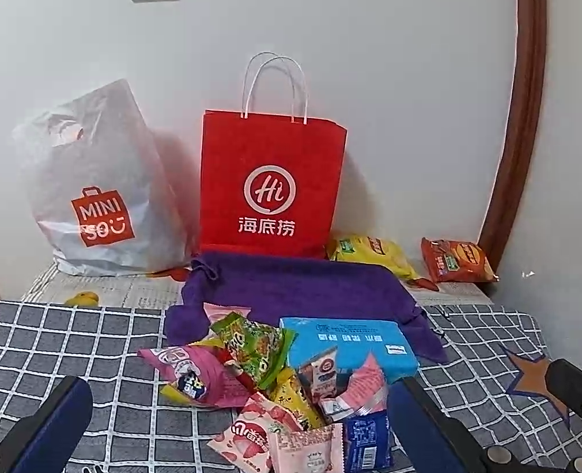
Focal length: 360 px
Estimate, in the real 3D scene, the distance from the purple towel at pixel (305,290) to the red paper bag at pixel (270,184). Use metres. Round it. 0.18 metres
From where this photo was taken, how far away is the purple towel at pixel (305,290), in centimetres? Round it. 58 centimetres
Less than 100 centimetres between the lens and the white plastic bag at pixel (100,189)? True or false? true
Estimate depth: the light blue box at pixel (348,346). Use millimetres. 375 millimetres
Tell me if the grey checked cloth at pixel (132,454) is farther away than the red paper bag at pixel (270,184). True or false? false
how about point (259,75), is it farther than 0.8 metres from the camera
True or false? false
